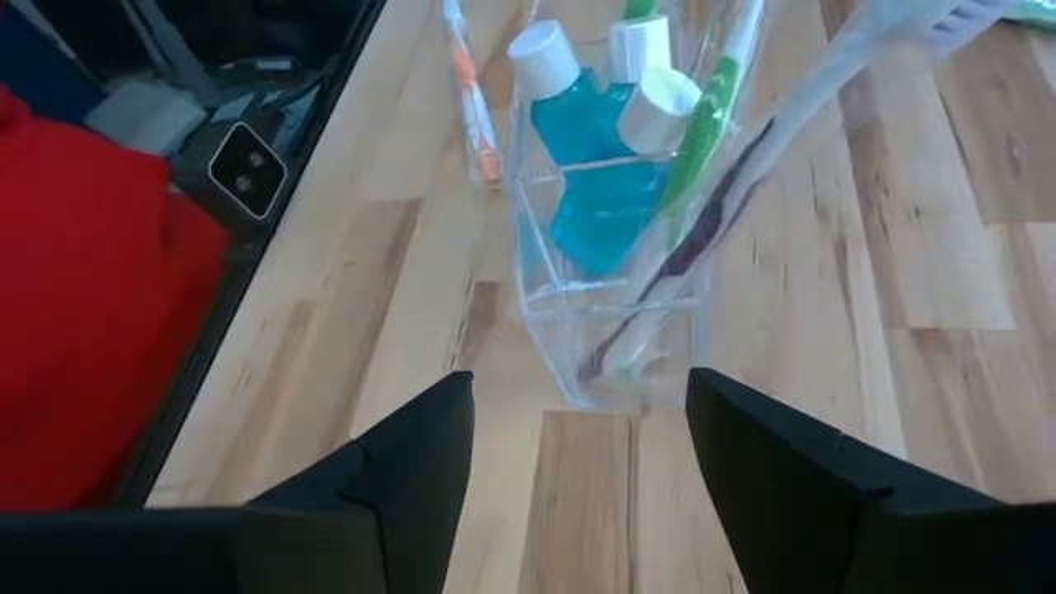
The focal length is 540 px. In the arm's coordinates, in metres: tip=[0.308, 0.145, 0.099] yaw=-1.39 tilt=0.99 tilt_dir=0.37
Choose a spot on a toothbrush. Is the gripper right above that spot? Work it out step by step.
Toothbrush: pixel (933, 30)
Where the gripper would land: (646, 508)
Error right in the picture ≈ 0.068 m
Error up in the picture ≈ 0.040 m
Picture right, in the arm's axes = (cos(yaw), sin(yaw)) = (cos(-1.39), sin(-1.39)) = (0.180, -0.984)
Picture up, in the arm's axes = (-sin(yaw), cos(yaw)) = (0.984, 0.180)
Move = error right * picture right + error up * picture up = 0.068 * (0.180, -0.984) + 0.040 * (0.984, 0.180) = (0.052, -0.060) m
New position = tip + move = (0.308, 0.145) + (0.052, -0.060) = (0.360, 0.085) m
Distance to move = sqrt(0.052^2 + (-0.060)^2) = 0.079 m
Lined up (within 0.02 m)? 0.079 >= 0.02, so no
